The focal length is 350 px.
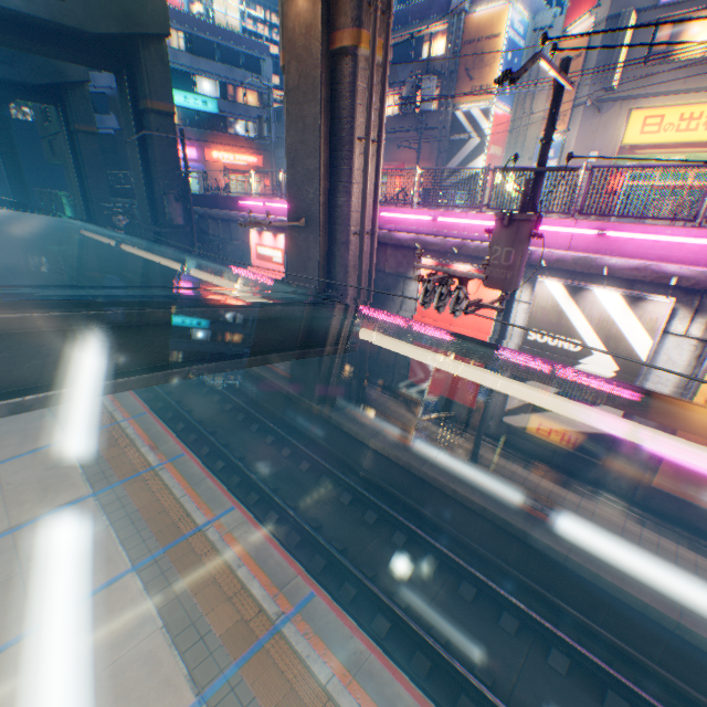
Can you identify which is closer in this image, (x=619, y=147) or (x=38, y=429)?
(x=38, y=429)

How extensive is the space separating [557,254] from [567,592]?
8118 mm

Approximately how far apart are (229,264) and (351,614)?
8.18 metres

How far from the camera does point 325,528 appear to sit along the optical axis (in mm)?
9953

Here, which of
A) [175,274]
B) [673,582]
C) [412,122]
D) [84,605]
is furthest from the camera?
[412,122]

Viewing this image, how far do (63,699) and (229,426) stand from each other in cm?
893

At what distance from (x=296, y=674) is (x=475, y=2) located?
30.4 meters

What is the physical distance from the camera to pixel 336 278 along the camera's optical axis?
1155 cm

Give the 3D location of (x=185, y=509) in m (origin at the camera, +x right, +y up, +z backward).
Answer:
(-4.19, -3.89, -8.80)

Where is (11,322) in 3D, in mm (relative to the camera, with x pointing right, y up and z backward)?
(-1069, 98, -1105)

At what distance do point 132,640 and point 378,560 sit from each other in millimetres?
5408

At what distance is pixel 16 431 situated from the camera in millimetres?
11211

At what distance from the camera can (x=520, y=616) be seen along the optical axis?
7.93m

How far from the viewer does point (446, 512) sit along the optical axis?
10.2 m

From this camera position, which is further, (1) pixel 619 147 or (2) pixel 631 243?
(1) pixel 619 147

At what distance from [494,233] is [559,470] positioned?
7.45 m

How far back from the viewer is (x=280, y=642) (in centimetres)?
629

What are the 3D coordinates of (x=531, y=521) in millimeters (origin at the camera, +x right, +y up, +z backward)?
(4538, -4285, -8992)

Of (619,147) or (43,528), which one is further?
(619,147)

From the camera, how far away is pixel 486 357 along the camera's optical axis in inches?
74.4

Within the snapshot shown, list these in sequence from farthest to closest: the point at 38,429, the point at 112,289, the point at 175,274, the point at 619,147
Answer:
the point at 112,289, the point at 175,274, the point at 619,147, the point at 38,429

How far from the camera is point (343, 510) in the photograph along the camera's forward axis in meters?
10.5

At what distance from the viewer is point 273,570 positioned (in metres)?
7.51
